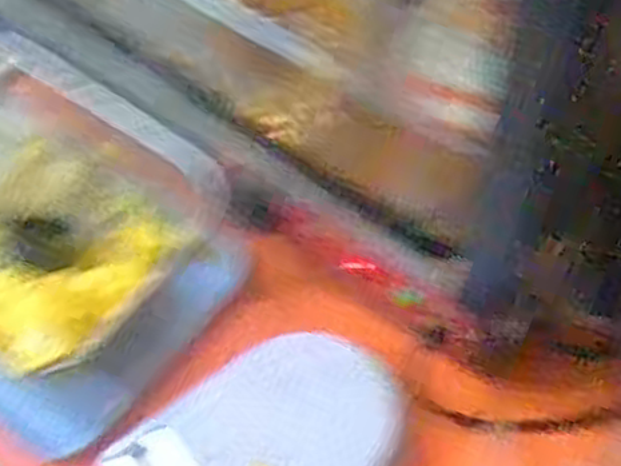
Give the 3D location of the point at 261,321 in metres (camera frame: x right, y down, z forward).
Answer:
(-0.034, 0.061, 0.654)

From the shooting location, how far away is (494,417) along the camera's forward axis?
632 mm

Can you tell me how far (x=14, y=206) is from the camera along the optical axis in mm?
711

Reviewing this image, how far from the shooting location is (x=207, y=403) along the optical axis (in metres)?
0.640

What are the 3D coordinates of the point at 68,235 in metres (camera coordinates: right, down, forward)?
(-0.179, 0.002, 0.710)

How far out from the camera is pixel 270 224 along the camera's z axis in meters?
0.656

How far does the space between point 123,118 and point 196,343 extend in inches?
7.36

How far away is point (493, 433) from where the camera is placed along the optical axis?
63.1 cm

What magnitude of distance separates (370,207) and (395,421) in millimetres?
147

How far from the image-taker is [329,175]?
0.634m

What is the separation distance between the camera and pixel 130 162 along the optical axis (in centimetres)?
71.8

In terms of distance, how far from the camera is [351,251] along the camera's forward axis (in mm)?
643

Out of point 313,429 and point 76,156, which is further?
point 76,156

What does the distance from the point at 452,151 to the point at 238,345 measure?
0.650ft

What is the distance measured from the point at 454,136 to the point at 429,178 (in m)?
0.033

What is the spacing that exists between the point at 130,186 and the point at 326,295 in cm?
17.8

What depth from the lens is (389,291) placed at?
0.641 m

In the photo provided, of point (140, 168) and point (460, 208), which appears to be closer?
point (460, 208)

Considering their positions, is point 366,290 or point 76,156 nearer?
point 366,290

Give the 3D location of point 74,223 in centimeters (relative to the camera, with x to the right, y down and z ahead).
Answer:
(-17.6, -0.7, 71.3)

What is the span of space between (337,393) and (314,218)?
12.1 centimetres
